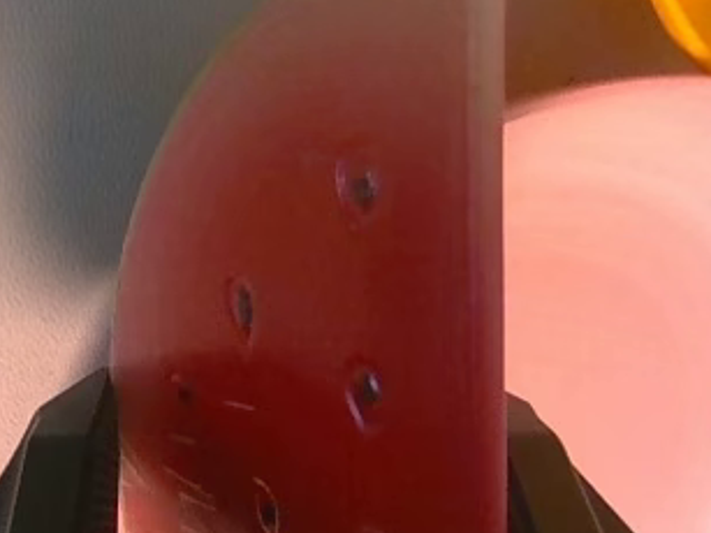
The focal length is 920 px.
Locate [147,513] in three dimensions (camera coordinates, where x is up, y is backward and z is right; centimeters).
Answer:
(-3.4, -12.2, -2.9)

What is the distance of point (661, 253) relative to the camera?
18.0 centimetres

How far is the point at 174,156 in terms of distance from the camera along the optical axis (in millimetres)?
106

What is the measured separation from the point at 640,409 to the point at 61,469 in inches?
5.51

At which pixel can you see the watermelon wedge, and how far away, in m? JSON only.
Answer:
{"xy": [318, 320], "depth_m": 0.093}

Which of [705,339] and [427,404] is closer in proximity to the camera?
[427,404]

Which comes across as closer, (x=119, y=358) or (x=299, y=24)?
(x=299, y=24)

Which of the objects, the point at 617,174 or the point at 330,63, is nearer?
the point at 330,63

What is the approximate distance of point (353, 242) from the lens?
3.47 inches

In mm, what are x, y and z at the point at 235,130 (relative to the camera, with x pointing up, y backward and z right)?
(14, -96, -13)

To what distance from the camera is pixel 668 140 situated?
162mm

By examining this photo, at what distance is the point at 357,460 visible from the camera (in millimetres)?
93

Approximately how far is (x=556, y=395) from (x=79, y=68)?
0.114 m

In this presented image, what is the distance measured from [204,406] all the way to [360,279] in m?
0.032

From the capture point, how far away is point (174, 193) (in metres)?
0.106

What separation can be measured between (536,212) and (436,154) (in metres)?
0.080

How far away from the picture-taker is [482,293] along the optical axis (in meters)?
0.082

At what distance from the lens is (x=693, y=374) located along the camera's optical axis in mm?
206
